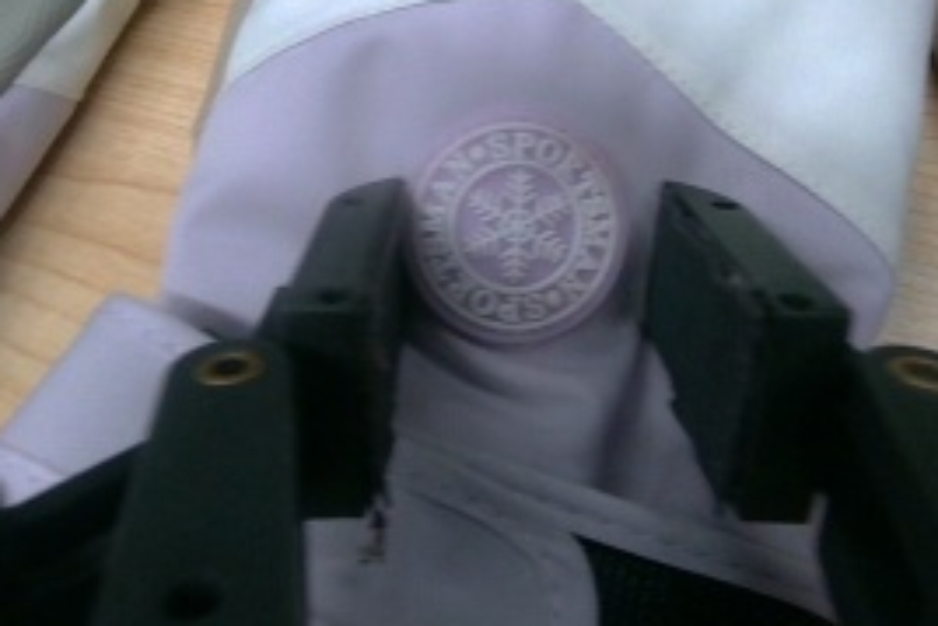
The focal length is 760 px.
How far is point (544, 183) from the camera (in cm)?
9.0
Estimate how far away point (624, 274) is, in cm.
9.4
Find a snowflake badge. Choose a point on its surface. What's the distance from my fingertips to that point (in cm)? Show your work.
Where the fingertips would meet: at (513, 271), depth ~ 11.2 cm
Snowflake badge: at (516, 225), depth ~ 9.1 cm
Ahead = object depth - fingertip depth = 9.1 - 11.2 = -2.1 cm
Right of the fingertips ~ -0.1 cm
Down from the fingertips ~ -0.7 cm
Straight-line distance = sqrt(ahead**2 + right**2 + down**2) = sqrt((-2.1)**2 + (-0.1)**2 + (-0.7)**2) = 2.2 cm
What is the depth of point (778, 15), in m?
0.100
